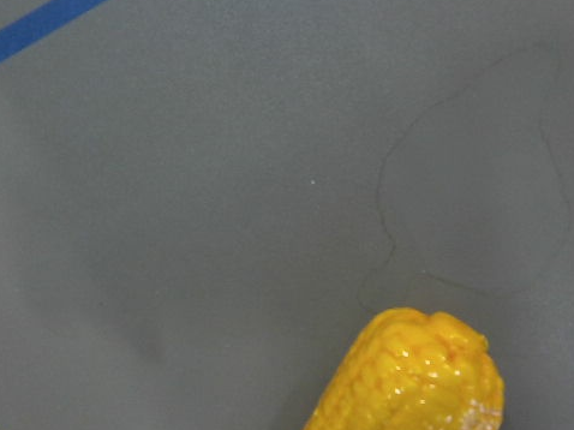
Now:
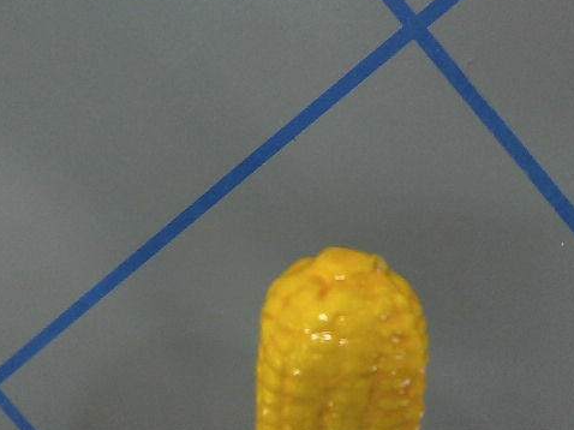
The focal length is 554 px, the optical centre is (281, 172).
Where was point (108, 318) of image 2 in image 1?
out of view
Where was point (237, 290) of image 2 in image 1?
out of view
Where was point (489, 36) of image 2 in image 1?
out of view
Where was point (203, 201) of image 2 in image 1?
out of view
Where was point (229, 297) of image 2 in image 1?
out of view
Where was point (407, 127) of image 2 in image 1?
out of view
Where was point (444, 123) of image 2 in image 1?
out of view
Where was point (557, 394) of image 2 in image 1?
out of view
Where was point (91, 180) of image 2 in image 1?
out of view
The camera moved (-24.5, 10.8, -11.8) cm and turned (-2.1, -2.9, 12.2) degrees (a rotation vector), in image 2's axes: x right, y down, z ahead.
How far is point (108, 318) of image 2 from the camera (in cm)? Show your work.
In image 1: out of view, so can't triangulate
Depth by eye ≈ 38.9 cm
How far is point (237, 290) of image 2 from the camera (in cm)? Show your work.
In image 1: out of view, so can't triangulate
Depth by eye ≈ 37.5 cm
